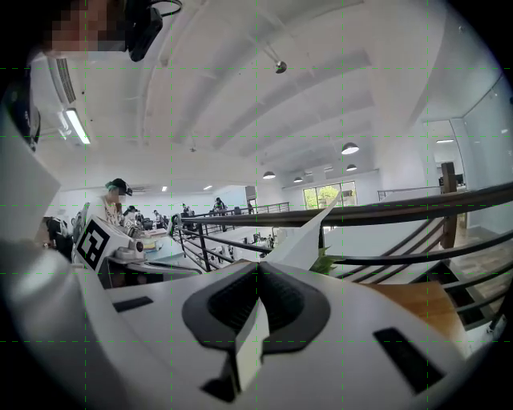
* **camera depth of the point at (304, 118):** 3.1 metres
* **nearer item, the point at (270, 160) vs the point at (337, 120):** the point at (337, 120)
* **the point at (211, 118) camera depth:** 2.8 metres
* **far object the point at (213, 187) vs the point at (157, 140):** the point at (213, 187)
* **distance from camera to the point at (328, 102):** 2.4 metres
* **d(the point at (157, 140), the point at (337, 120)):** 5.7 metres
